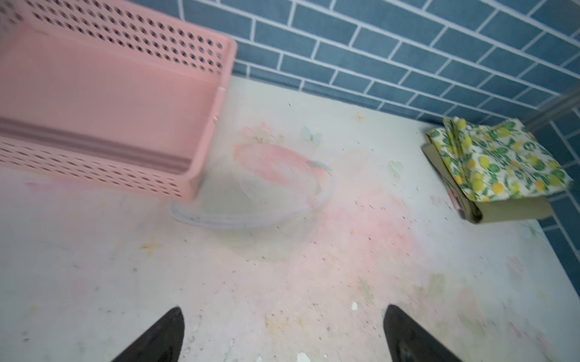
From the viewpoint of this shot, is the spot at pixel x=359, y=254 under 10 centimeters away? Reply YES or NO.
NO.

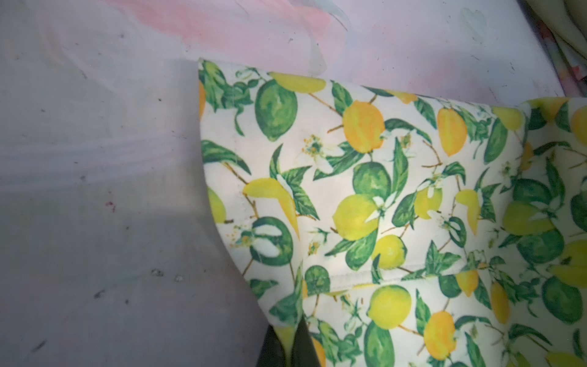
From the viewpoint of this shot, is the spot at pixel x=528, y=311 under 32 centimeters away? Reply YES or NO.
YES.

